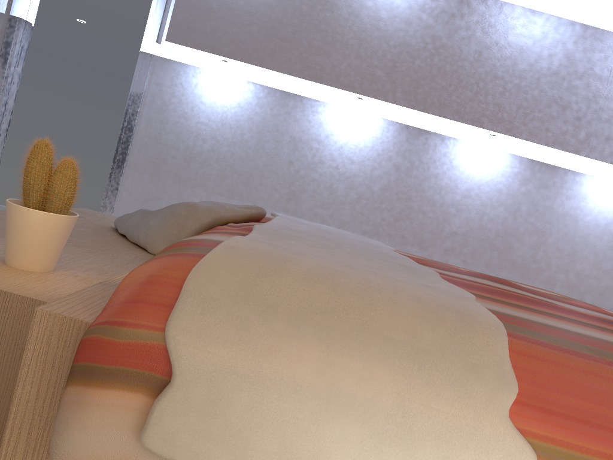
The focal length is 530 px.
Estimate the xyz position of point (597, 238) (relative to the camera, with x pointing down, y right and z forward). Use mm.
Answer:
(58, 2072, 3785)

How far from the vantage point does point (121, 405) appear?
68 centimetres

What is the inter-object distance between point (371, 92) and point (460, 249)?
4.17 feet

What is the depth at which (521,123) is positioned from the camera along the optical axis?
3522 mm

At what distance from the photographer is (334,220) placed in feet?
12.4

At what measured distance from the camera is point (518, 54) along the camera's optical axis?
350 cm

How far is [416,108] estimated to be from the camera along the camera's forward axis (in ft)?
11.5

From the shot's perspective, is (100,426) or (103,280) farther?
(103,280)

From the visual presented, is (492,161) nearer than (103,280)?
No

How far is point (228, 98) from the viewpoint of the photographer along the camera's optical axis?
373cm

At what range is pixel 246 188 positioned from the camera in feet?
12.3

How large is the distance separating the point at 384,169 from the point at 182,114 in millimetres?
1478

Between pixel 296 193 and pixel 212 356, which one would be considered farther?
pixel 296 193

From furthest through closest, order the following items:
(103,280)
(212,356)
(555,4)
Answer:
1. (555,4)
2. (103,280)
3. (212,356)

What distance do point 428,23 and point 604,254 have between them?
2048mm

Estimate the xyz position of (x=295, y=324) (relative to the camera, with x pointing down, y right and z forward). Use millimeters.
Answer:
(128, -15, 716)

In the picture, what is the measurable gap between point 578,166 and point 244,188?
7.78 ft

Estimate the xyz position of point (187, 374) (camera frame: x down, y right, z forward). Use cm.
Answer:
(18, -15, 66)

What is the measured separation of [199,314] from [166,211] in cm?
117

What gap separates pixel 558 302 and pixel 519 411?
125 cm

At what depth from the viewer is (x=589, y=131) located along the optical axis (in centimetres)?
353

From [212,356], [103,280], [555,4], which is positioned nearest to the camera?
[212,356]

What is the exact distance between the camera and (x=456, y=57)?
3.50 metres
